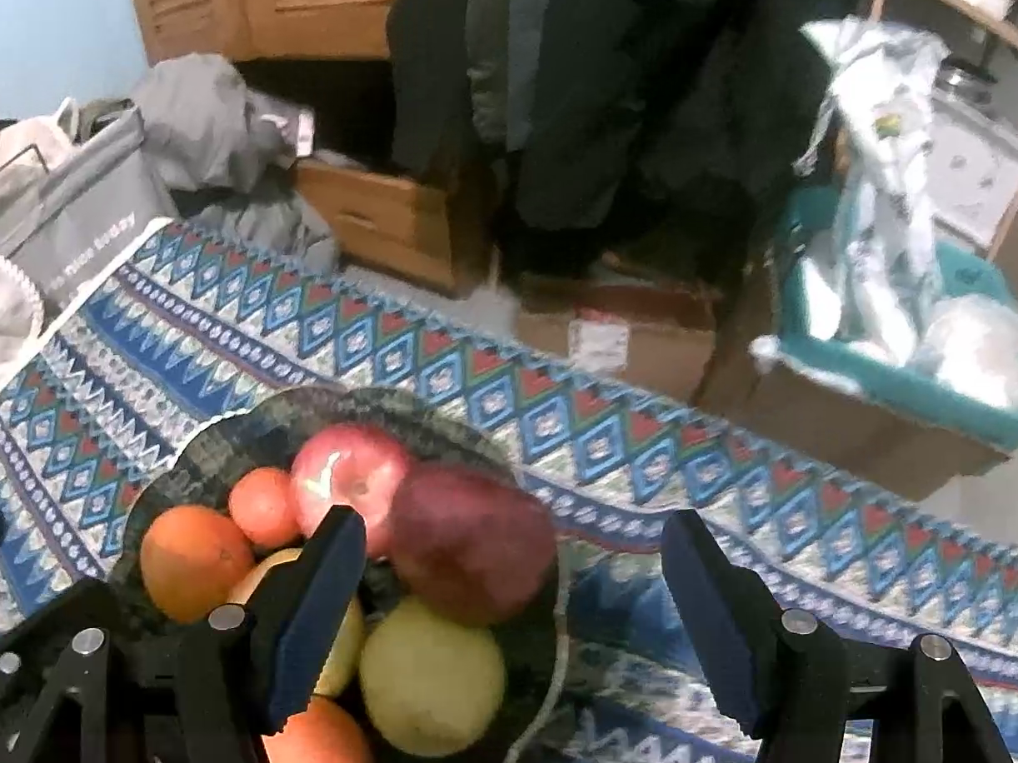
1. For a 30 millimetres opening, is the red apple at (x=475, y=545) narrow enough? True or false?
false
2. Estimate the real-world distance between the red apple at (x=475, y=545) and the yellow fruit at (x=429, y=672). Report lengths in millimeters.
56 millimetres
